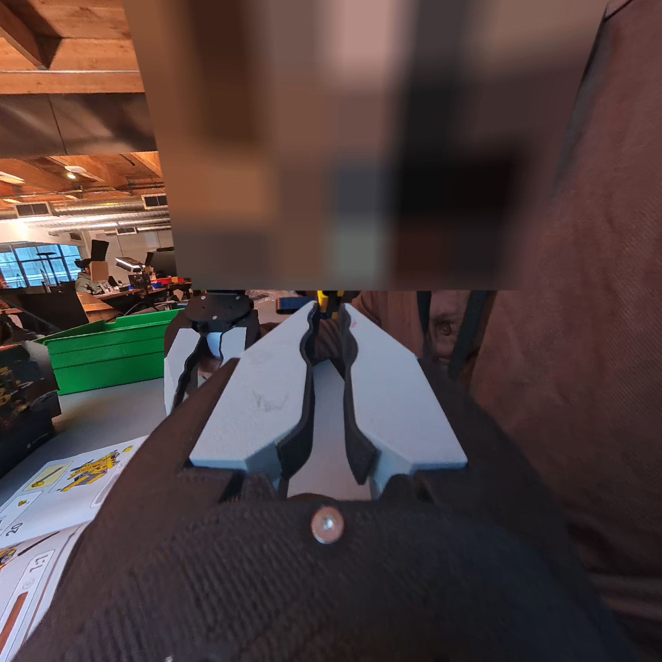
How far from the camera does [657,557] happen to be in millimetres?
133

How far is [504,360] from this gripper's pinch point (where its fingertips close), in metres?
0.131

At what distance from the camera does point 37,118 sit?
126.41 inches

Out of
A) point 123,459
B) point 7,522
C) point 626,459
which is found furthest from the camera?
point 123,459

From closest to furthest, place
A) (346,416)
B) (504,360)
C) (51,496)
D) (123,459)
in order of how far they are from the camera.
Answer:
(346,416)
(504,360)
(51,496)
(123,459)

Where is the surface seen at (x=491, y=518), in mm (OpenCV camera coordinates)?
(31, 37, 54)

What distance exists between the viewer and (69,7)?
2618 mm

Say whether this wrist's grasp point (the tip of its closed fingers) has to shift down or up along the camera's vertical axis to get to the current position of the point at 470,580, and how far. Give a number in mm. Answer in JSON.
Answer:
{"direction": "down", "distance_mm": 54}

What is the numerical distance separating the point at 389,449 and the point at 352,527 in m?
0.021

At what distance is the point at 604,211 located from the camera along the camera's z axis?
0.139 meters

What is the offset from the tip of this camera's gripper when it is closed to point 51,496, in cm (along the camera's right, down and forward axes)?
(-24.4, 16.0, 9.0)

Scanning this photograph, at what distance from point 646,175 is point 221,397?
202mm

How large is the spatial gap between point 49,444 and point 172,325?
0.225 m

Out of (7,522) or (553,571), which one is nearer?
(553,571)

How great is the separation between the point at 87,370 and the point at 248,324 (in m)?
0.381

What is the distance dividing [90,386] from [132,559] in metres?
0.599

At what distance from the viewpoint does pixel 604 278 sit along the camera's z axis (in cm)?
13.8

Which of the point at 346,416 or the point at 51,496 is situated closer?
the point at 346,416

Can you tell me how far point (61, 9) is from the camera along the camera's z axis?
2.638 meters

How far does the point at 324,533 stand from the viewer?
54 millimetres

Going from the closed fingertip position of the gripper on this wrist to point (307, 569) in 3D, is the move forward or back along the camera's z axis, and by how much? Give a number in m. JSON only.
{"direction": "back", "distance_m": 0.108}

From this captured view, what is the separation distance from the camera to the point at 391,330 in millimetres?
364

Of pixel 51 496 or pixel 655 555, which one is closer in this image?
pixel 655 555

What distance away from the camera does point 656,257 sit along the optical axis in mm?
122

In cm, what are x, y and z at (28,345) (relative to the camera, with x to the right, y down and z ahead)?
(-38.2, 1.8, 35.1)

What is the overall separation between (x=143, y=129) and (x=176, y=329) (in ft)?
15.126

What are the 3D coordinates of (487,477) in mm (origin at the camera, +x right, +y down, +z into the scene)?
(34, 32, 61)
